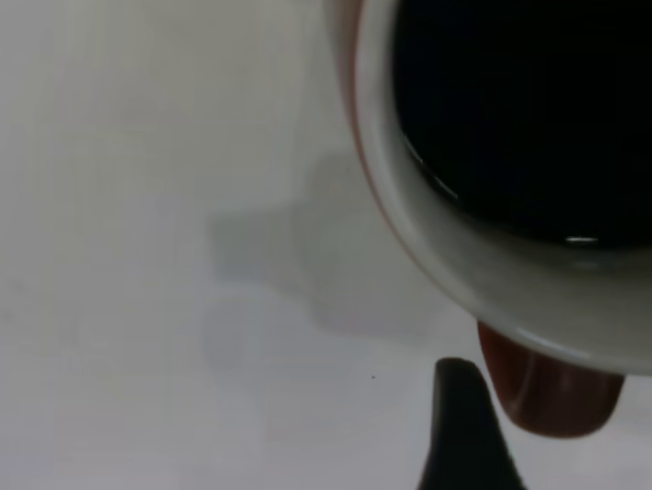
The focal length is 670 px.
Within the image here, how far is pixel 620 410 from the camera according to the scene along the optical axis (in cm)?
22.0

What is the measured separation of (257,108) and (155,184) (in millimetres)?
39

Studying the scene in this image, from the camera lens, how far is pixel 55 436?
249mm

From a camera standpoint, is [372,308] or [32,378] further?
[32,378]

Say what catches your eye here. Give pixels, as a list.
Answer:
- handle (549, 397)

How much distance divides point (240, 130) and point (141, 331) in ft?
0.26

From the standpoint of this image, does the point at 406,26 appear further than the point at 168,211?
No

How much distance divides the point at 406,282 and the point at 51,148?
0.11 meters

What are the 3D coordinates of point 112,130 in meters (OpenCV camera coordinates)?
(-0.059, -0.032, 0.190)

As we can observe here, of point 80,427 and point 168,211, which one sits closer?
point 168,211

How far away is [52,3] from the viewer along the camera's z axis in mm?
176

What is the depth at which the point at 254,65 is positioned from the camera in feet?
0.58

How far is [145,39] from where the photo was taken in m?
0.18

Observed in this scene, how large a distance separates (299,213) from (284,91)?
0.04 metres

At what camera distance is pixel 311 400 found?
0.754 ft

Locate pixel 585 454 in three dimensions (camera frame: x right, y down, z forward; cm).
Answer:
(8.9, 7.2, 23.0)

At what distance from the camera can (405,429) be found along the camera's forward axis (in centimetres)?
23.2

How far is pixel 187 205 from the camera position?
0.20m
